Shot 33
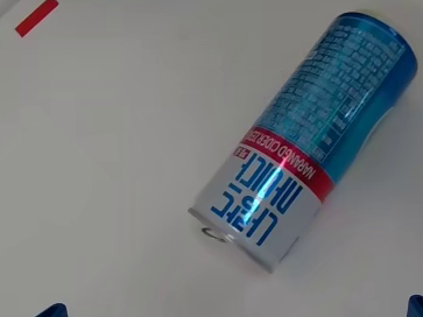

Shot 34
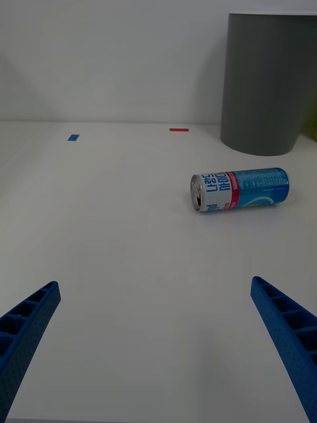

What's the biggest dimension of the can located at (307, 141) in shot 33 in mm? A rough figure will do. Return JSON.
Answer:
{"answer_mm": 129}
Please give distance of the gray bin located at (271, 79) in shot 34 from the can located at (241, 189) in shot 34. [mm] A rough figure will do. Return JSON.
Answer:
{"answer_mm": 218}
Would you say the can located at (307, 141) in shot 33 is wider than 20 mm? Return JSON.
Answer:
{"answer": true}
